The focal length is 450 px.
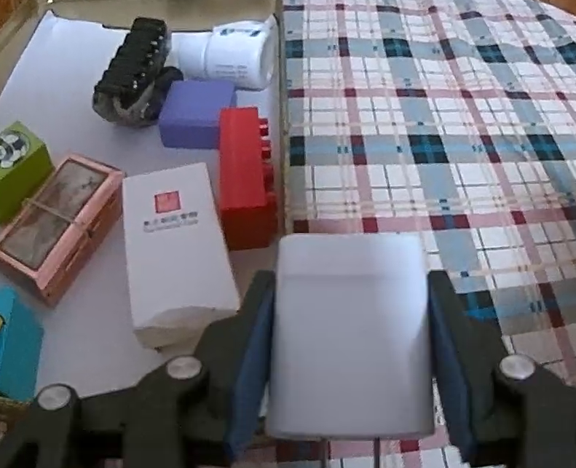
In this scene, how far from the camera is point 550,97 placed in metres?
0.274

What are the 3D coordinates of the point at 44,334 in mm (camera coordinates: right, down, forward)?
(-107, 46, 171)

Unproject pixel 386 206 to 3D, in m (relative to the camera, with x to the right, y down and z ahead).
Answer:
(0.050, -0.014, 0.225)

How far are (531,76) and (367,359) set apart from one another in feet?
0.959

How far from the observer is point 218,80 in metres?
0.253

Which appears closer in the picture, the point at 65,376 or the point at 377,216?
the point at 65,376

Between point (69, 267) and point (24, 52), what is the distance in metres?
0.195

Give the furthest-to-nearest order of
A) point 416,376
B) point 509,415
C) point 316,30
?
point 316,30, point 416,376, point 509,415

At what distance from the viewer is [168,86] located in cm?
24.2

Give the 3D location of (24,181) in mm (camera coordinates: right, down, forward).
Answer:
(-131, -21, 191)

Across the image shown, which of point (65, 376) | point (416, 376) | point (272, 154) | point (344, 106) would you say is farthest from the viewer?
point (344, 106)

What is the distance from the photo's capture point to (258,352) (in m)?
0.097

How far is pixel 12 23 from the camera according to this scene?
0.244m

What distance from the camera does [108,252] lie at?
0.644 feet

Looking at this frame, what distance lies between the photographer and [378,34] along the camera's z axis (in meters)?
0.315

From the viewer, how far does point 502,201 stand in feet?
0.733

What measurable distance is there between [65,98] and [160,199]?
0.448ft

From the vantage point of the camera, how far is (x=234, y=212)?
0.179m

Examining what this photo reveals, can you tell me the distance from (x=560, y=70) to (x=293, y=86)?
0.218 metres

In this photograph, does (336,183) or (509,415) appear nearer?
(509,415)

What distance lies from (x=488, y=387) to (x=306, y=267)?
0.176 ft

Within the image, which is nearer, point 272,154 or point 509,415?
point 509,415

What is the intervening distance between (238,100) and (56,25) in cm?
17.6
